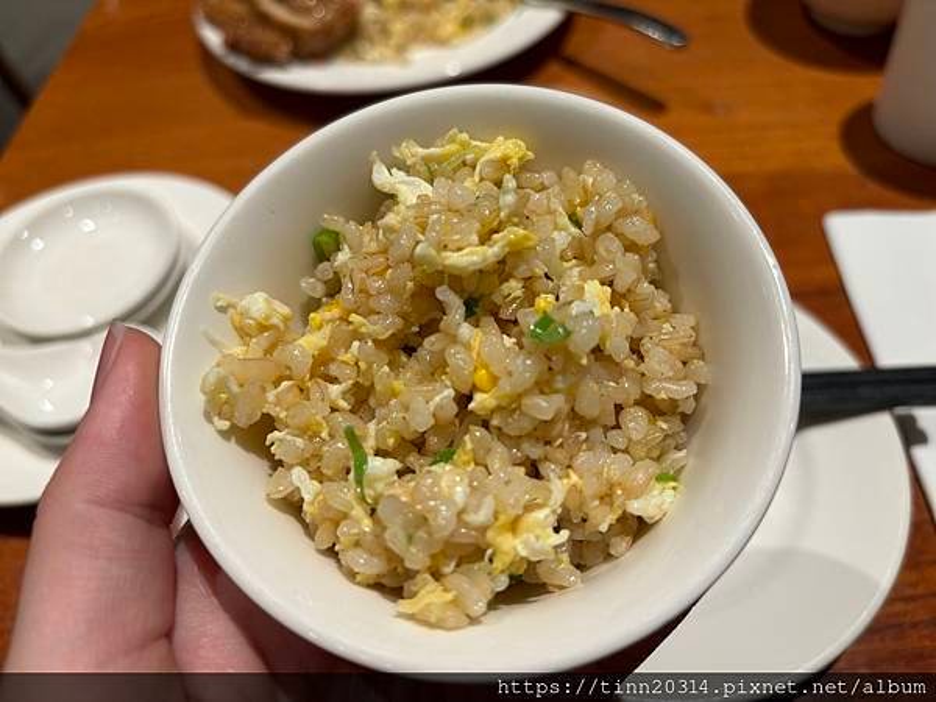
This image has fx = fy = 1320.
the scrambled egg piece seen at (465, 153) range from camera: 0.25 m
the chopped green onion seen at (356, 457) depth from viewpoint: 0.23 m
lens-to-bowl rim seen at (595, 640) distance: 0.21 m
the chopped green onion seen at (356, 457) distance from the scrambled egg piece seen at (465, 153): 0.06 m
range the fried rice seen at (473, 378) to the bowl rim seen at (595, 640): 0.05 m
